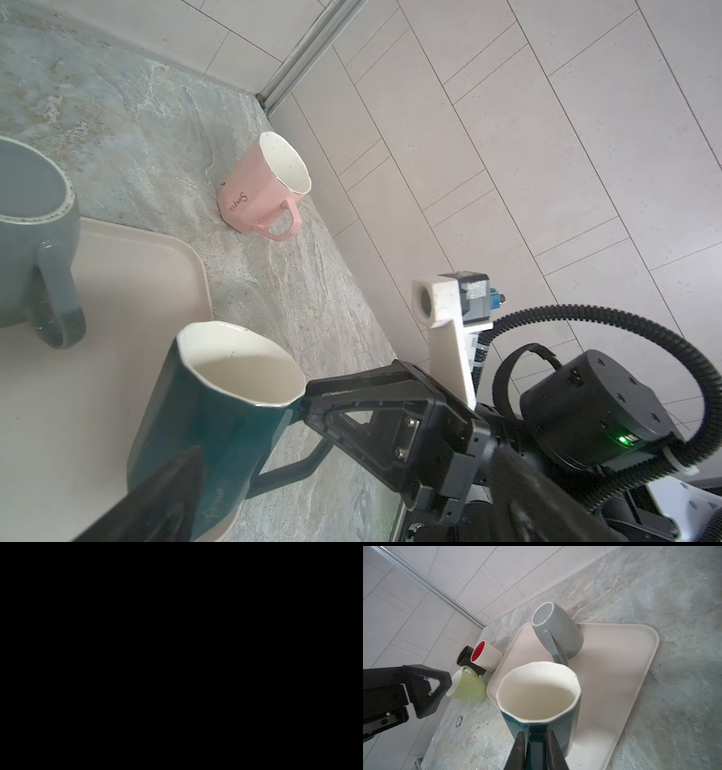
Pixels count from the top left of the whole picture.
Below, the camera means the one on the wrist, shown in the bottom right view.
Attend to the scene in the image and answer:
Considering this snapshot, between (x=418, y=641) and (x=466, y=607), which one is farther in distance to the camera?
(x=466, y=607)

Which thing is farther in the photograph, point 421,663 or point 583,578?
point 421,663

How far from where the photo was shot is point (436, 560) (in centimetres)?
53.2

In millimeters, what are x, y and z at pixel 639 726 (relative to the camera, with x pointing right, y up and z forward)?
(138, -74, 167)

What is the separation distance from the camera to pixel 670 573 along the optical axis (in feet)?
0.74

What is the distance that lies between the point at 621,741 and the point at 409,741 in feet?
2.72

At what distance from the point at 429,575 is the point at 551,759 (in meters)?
0.88

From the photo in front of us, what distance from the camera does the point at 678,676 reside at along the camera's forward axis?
0.537 ft

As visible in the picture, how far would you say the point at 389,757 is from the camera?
52.1cm

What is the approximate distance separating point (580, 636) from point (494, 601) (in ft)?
1.83

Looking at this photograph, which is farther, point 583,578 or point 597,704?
point 583,578

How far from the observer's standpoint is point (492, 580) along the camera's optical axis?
0.55m

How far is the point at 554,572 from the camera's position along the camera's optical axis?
0.46m

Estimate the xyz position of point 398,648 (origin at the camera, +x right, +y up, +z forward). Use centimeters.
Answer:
(-62.1, 8.0, 57.0)

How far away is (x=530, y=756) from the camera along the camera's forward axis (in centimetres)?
7.3

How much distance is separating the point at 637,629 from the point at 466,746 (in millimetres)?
516

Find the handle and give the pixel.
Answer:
(536, 732)

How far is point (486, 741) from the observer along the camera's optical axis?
343mm
